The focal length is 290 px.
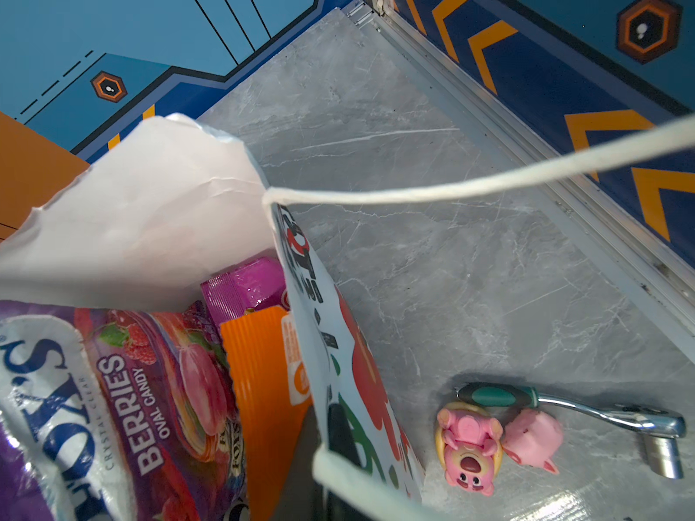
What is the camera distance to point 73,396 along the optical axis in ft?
0.288

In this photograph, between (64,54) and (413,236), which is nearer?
(413,236)

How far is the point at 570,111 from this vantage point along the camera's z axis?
0.332 meters

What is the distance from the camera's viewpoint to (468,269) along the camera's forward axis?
0.320m

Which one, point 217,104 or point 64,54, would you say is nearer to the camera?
point 64,54

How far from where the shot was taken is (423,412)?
294 mm

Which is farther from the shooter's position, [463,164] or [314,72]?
[314,72]

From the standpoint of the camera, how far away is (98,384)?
0.095m

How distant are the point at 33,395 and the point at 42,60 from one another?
0.535m

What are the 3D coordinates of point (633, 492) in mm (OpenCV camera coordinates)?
(215, 164, 245)

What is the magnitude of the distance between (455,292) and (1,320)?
0.322 m

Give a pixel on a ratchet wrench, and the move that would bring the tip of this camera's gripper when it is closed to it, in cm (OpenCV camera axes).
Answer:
(594,410), offset (20.4, 6.4, 15.8)

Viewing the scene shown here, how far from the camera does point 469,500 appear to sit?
0.875 feet

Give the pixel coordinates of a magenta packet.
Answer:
(246, 285)

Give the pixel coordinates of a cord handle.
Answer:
(504, 180)

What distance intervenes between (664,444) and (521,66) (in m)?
0.361

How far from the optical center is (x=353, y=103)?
42.8cm

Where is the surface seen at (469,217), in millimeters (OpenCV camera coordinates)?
(134, -45, 336)

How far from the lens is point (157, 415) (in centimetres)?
10.1

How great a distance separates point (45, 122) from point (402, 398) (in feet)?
2.112
